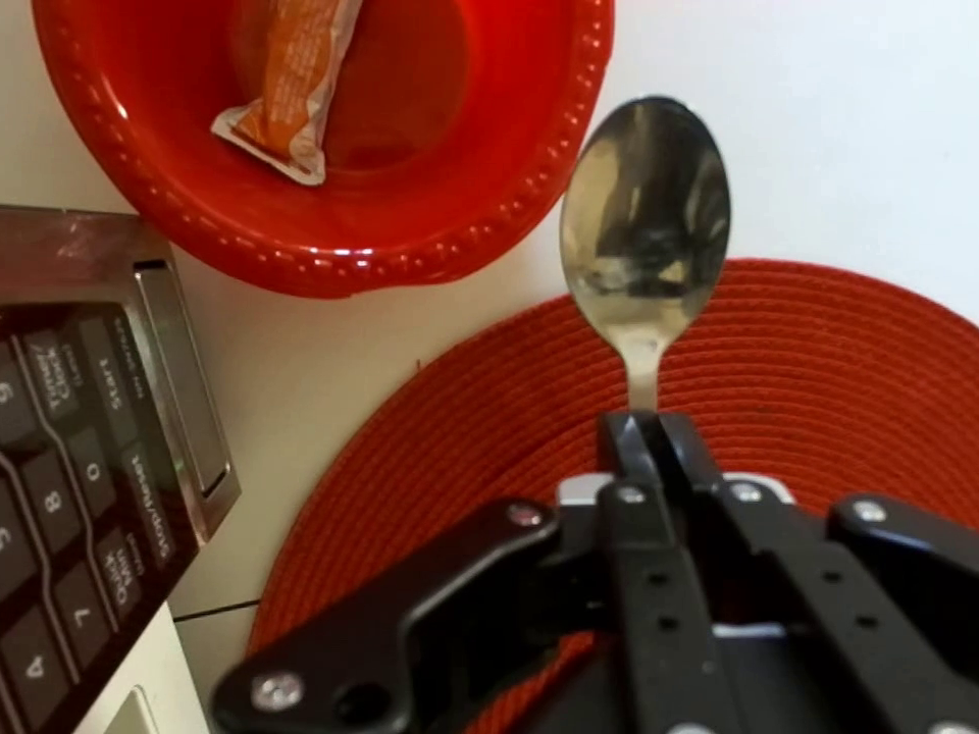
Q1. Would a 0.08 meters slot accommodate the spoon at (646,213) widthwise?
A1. Yep.

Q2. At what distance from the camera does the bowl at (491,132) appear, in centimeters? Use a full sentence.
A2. Seen from the camera, the bowl at (491,132) lies at a depth of 23.5 centimeters.

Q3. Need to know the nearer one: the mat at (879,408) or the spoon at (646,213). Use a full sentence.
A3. Depth-wise, of the mat at (879,408) and the spoon at (646,213), the nearer is the spoon.

